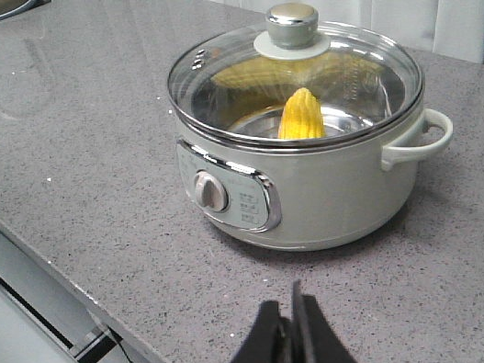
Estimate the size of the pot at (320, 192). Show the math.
Real size ≈ 24.6 cm
Opposite edges: (184, 187), (422, 71)
Size in the image = √((422 - 184)² + (187 - 71)²) = 265 px
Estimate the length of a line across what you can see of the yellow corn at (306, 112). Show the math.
Real size ≈ 4.2 cm
Opposite edges: (282, 114), (322, 112)
Size in the image = √((322 - 282)² + (114 - 112)²) = 40 px
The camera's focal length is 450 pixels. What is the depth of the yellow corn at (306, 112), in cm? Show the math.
Depth = focal length × real size / size in the image = 450 × 4.2 / 40 = 47.2 cm
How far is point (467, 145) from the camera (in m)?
0.564
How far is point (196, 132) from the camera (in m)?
0.381
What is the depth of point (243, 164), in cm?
36.7
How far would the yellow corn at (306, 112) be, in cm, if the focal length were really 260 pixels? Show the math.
Depth = focal length × real size / size in the image = 260 × 4.2 / 40 = 27.3 cm
